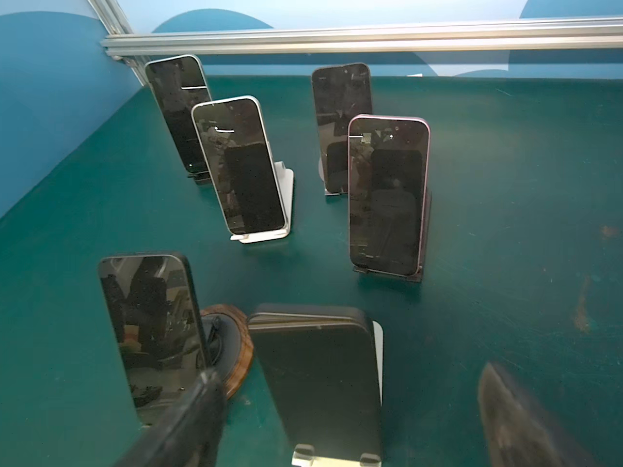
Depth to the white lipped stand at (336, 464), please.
About 10.7 inches.
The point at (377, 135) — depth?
About 10.8 inches.
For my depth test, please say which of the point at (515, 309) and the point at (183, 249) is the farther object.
The point at (183, 249).
